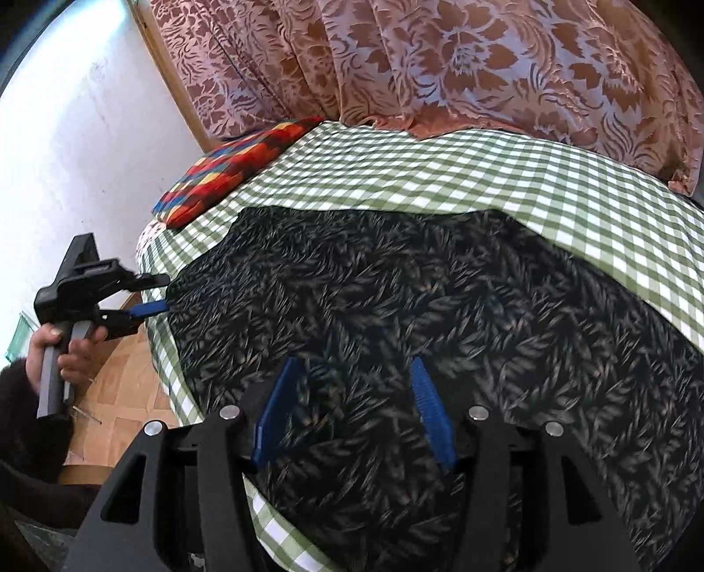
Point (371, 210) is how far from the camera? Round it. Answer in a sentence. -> The depth of point (371, 210) is 10 inches.
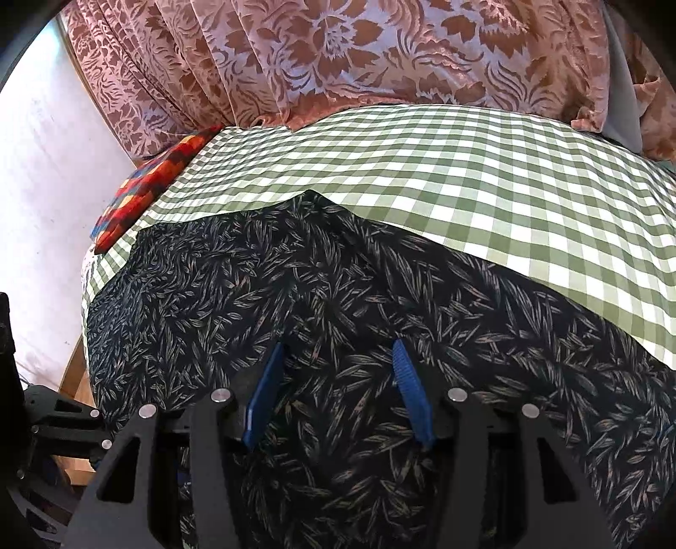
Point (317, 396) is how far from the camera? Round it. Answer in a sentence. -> The depth of point (317, 396) is 4 inches.
